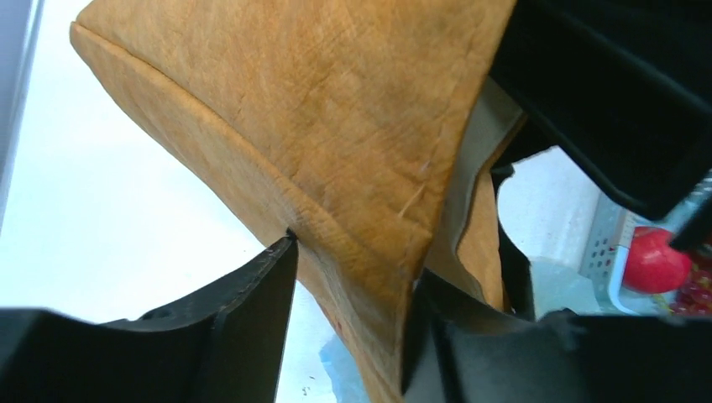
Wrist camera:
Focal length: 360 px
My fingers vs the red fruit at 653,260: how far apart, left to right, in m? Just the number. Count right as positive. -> 0.331
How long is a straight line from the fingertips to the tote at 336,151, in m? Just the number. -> 0.048
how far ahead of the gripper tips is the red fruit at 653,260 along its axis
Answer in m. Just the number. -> 0.125
